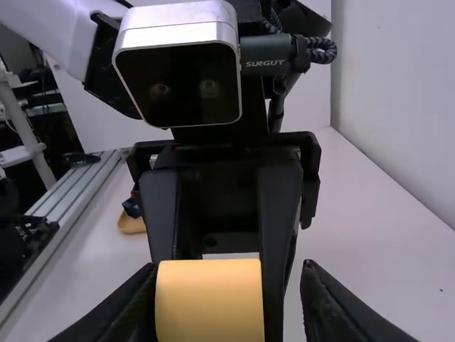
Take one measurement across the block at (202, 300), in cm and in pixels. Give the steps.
Physical span ≈ 3.1 cm
Opposite edges: (155, 300), (262, 300)
Span in the image = 262 - 155 = 107 px
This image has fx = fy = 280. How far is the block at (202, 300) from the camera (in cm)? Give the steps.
Distance from the camera = focal length · physical span / span in the image = 280 · 3.1 / 107 = 8.1 cm
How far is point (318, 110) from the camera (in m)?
0.857
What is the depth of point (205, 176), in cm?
13.6
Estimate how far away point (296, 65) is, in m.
0.101
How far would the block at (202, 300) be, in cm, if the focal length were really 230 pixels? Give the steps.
Distance from the camera = focal length · physical span / span in the image = 230 · 3.1 / 107 = 6.7 cm
